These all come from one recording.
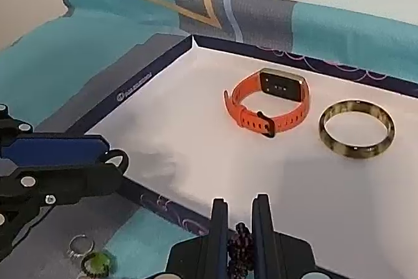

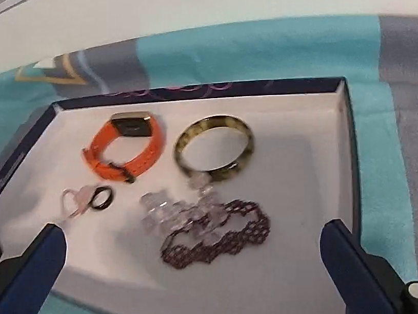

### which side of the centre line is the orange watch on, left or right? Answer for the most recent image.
left

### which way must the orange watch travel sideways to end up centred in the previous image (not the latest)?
left

